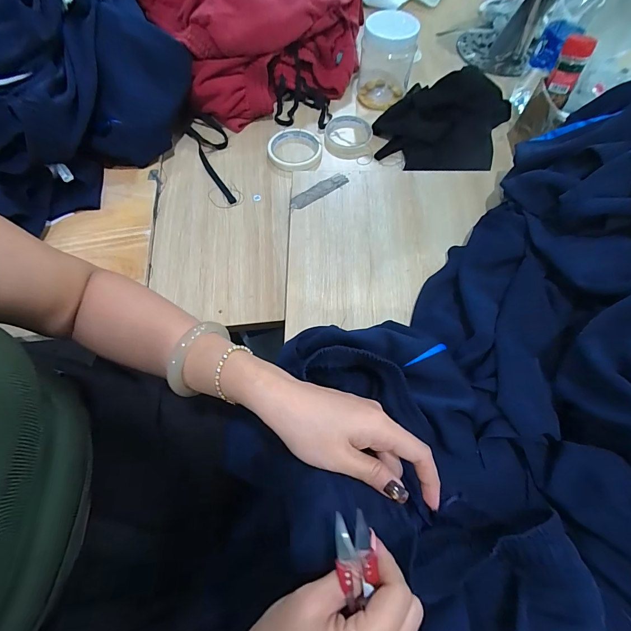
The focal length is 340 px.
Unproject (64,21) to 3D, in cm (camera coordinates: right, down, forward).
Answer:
(-37.8, -44.3, 50.9)

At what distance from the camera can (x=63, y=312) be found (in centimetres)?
28.7

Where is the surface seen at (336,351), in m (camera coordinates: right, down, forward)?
(0.020, 0.034, 0.327)

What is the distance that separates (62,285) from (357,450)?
0.908ft

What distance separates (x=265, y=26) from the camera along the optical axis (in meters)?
0.559

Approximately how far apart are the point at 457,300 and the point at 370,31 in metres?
0.481

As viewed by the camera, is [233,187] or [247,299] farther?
[233,187]

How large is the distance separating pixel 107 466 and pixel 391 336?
0.300m

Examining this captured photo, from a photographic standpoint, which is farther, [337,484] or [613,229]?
[613,229]

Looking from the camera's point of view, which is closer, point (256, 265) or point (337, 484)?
point (337, 484)

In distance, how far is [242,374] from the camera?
0.868 feet

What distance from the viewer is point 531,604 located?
259 millimetres

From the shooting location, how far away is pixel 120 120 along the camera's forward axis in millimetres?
520

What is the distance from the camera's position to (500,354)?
362 millimetres

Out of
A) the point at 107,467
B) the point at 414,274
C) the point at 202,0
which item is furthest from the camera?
the point at 202,0

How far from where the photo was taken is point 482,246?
443 millimetres

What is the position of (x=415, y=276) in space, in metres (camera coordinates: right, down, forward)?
(0.132, -0.052, 0.447)

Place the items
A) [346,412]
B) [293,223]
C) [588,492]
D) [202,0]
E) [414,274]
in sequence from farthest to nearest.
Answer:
[202,0]
[293,223]
[414,274]
[588,492]
[346,412]

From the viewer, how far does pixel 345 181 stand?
52.1 centimetres

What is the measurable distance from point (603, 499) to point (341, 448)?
230 millimetres

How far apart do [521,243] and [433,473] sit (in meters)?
0.306

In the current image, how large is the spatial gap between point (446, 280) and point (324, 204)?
208 mm

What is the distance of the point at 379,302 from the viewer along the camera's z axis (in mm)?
438
